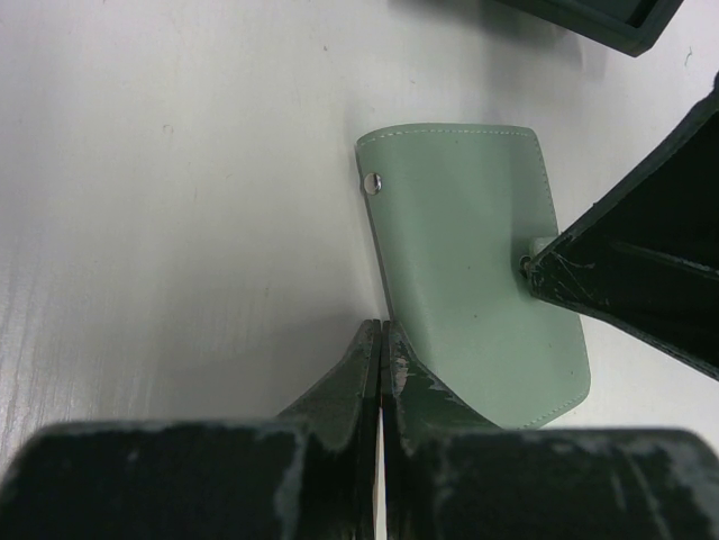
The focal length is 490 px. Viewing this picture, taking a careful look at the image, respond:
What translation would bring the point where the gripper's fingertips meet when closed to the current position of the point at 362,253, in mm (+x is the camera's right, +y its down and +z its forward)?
(-6, -24, 8)

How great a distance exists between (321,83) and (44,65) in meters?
0.076

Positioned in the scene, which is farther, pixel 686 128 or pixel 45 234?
pixel 45 234

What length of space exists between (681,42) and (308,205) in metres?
0.266

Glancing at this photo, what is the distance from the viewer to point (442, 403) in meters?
0.083

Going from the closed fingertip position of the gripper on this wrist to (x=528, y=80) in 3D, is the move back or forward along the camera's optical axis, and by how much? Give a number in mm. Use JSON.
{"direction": "forward", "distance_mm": 57}

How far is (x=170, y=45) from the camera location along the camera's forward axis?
14.0cm

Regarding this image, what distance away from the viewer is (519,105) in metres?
0.201

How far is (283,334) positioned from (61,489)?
0.361 feet

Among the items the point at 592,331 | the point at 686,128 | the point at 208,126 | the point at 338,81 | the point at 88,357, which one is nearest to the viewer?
the point at 686,128

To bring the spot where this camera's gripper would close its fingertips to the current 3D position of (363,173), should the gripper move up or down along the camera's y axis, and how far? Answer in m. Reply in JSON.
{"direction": "up", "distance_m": 0.050}

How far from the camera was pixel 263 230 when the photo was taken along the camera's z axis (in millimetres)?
144

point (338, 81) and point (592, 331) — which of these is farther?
point (592, 331)

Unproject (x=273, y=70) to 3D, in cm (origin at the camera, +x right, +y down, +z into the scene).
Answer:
(-2.7, -6.2, 15.3)

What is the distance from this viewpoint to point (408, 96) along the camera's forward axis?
0.576 feet

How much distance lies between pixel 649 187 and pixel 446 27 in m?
0.116

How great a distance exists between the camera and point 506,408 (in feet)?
0.514

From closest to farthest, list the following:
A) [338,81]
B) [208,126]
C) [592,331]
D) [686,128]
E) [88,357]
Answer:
[686,128]
[88,357]
[208,126]
[338,81]
[592,331]

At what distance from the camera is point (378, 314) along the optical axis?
156 millimetres

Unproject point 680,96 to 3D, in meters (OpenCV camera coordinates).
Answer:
(0.183, -0.099, 0.264)

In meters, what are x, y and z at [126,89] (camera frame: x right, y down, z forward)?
(-0.062, -0.048, 0.133)

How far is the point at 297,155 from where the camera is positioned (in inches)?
6.00

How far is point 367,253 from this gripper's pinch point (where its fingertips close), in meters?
0.026

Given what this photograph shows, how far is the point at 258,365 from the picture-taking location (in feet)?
0.450

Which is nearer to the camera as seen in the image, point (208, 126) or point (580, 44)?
point (208, 126)

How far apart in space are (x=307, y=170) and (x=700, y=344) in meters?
0.116

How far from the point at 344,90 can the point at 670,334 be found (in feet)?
0.400
